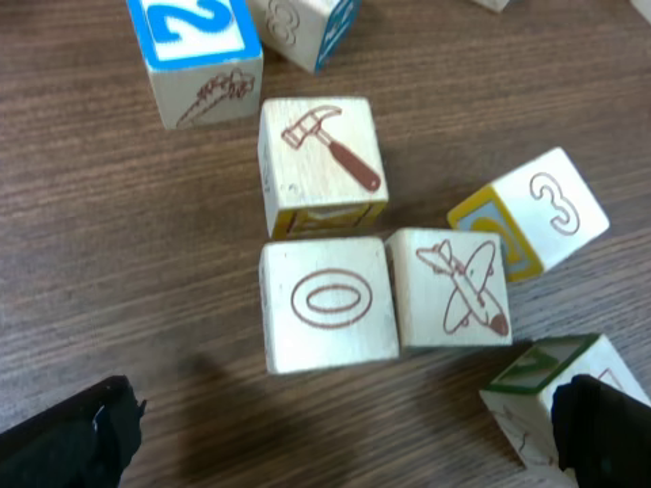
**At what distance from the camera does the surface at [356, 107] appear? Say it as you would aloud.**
twelve centimetres

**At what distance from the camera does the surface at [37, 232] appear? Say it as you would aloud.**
thirteen centimetres

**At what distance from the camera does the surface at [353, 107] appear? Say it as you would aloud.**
twelve centimetres

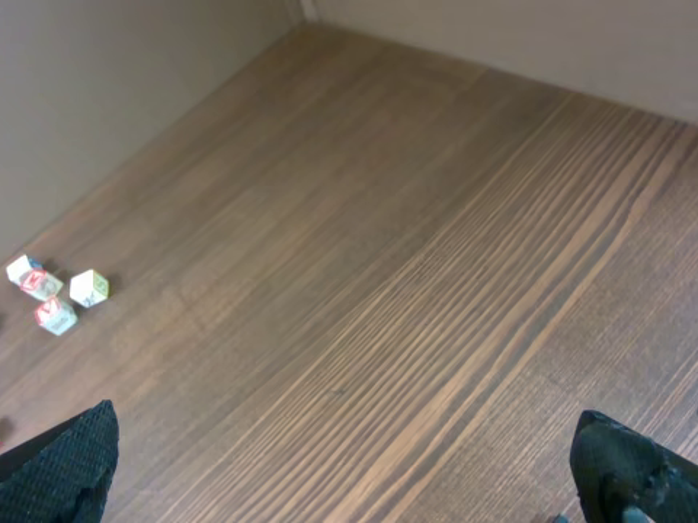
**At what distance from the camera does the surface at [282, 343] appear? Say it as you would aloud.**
forty-seven centimetres

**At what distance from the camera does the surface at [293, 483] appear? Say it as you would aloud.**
thirty-nine centimetres

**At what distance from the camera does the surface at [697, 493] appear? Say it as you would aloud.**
six centimetres

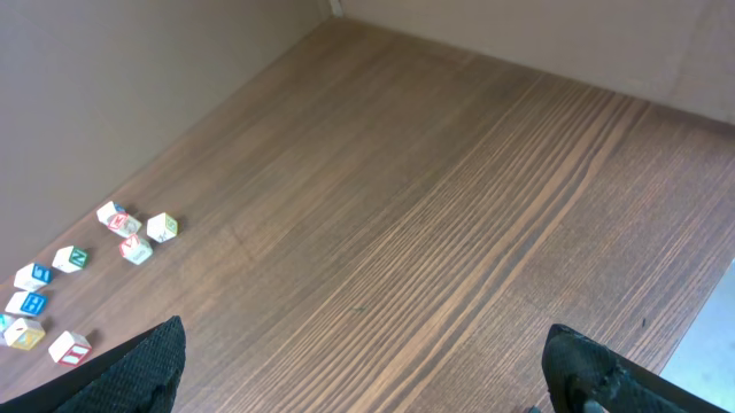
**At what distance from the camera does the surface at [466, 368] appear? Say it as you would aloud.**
thirty-six centimetres

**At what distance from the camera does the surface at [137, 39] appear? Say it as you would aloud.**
sixty-one centimetres

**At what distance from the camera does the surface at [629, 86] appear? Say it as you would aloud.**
forty-eight centimetres

